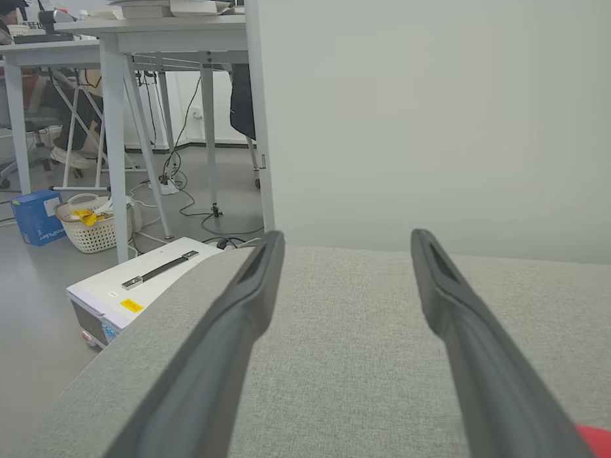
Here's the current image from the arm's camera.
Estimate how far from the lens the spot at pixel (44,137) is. I'd estimate 192.2 centimeters.
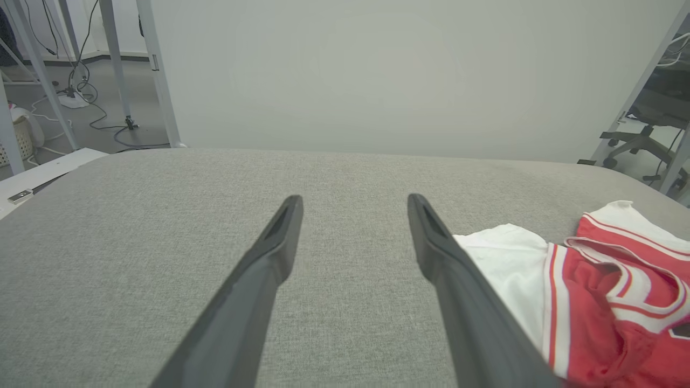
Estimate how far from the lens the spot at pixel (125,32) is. I'd estimate 197.2 centimeters.
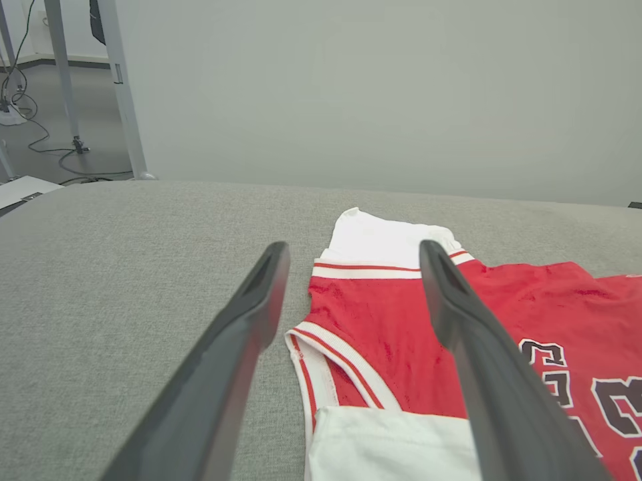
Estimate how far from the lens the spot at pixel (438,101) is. I'd estimate 56.5 centimeters.
